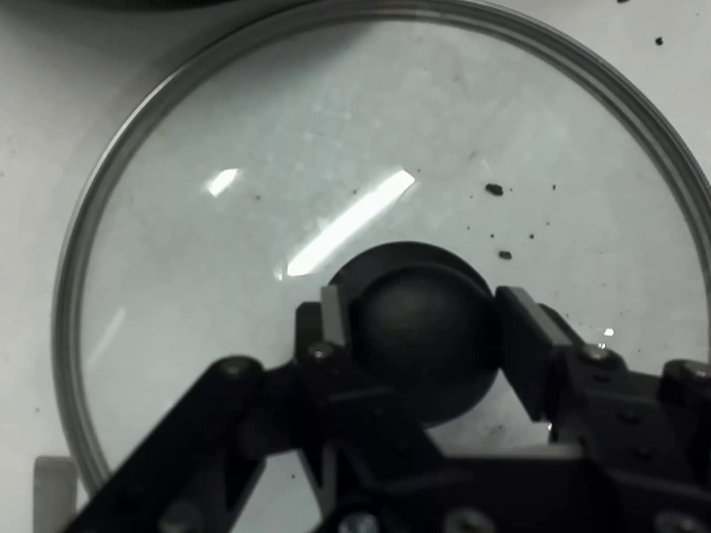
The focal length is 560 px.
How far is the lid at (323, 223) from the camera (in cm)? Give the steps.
Physical span ≈ 24.5 cm
Edge pixels: (60, 271), (692, 158)
Span in pixels = √((692 − 60)² + (271 − 158)²) = 642 px
Distance = focal length × physical span / span in pixels = 560 × 24.5 / 642 = 21.4 cm
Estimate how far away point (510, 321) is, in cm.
15.8
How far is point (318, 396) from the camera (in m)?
0.109
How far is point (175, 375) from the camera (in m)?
0.217
